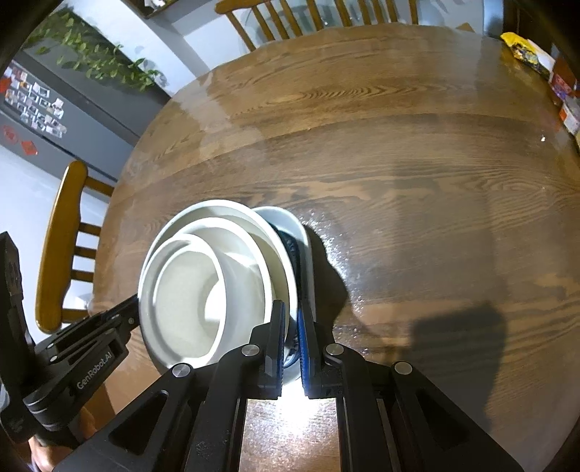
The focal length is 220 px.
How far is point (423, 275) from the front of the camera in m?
0.15

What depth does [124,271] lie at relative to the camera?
0.944ft

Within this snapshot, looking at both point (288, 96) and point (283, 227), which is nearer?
point (283, 227)

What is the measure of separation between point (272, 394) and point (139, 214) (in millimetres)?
357

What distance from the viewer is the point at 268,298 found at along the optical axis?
11.6 cm

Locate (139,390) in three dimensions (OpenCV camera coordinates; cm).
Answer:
(-21.6, 20.5, 22.0)

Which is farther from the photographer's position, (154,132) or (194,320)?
(154,132)

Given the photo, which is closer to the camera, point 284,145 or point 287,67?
point 284,145

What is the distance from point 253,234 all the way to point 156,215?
0.745 feet

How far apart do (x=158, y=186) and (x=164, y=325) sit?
0.836 feet

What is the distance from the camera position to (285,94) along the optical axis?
0.26 meters

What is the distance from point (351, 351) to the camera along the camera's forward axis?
0.08 metres

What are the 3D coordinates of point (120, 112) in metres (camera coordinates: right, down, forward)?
(-0.844, -0.682, 0.728)

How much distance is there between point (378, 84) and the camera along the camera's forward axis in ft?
0.69

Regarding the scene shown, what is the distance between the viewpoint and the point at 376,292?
6.28 inches

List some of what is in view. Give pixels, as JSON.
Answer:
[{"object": "trailing plant", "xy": [98, 58]}]

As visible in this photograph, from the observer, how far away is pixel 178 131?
33.6cm

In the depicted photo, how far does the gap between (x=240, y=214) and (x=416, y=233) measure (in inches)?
5.35
